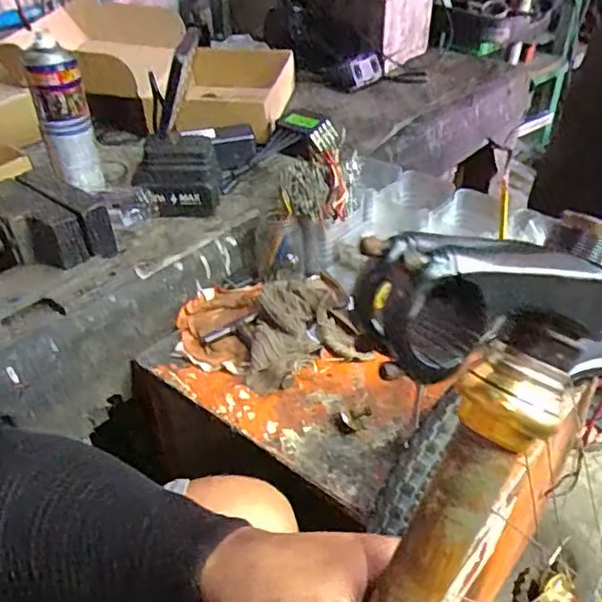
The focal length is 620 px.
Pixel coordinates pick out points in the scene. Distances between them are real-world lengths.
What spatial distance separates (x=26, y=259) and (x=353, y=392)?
1.307ft

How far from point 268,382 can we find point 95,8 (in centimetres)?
91.0

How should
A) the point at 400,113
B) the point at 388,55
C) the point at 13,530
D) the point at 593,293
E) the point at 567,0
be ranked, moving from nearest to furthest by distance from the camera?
the point at 593,293 < the point at 13,530 < the point at 400,113 < the point at 388,55 < the point at 567,0

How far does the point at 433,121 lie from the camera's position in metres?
1.140

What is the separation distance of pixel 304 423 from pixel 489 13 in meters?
1.155

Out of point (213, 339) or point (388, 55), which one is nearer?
point (213, 339)

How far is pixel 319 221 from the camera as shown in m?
0.814

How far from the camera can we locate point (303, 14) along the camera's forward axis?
1.337 meters

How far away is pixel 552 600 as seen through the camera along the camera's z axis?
66.1 centimetres

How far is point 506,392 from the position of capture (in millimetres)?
243

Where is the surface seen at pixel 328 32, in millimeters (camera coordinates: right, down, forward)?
(60, -578, 1363)

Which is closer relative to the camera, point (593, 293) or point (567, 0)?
point (593, 293)

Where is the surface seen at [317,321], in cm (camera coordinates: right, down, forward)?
(2.1, 2.6, 76.4)

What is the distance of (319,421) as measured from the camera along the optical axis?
66.0 cm

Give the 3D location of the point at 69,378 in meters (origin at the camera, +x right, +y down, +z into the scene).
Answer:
(-0.255, 0.086, 0.683)

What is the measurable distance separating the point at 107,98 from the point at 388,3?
622 mm

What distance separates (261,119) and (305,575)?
0.849 m

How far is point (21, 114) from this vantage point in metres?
1.055

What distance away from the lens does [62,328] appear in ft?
2.250

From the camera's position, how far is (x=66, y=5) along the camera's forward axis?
1217 millimetres

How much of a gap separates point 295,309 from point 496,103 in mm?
789

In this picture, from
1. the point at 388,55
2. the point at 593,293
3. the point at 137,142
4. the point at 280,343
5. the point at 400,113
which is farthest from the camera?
the point at 388,55

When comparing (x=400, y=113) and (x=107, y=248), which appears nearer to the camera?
(x=107, y=248)
